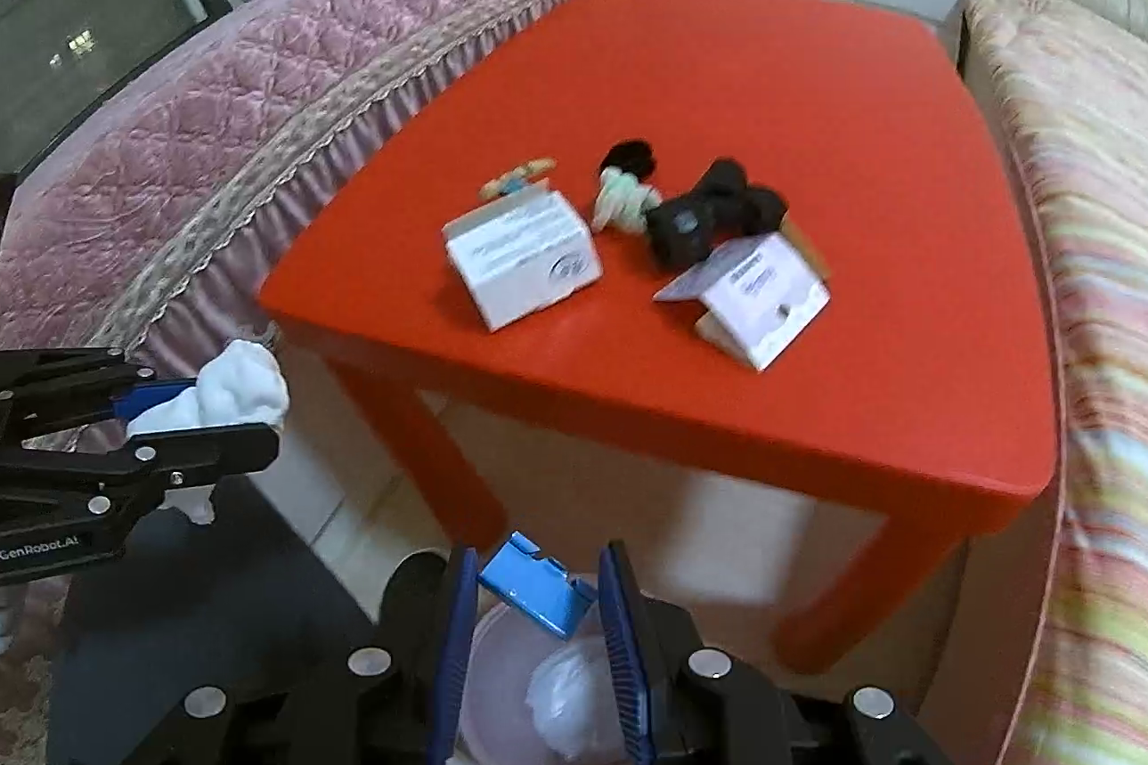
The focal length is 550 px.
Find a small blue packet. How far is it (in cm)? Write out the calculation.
Pixel: (534, 584)
Edge pixels: (494, 555), (579, 620)
Size in the image = √((579 - 494)² + (620 - 555)²) = 107 px
Actual size ≈ 2.5 cm
Distance = focal length · actual size / size in the image = 550 · 2.5 / 107 = 12.9 cm
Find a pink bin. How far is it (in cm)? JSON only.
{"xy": [508, 740], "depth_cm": 49.5}
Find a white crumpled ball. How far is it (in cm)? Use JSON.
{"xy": [574, 704], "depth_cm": 58.2}
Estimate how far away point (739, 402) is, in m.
0.23
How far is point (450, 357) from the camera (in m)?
0.29
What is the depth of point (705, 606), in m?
0.63
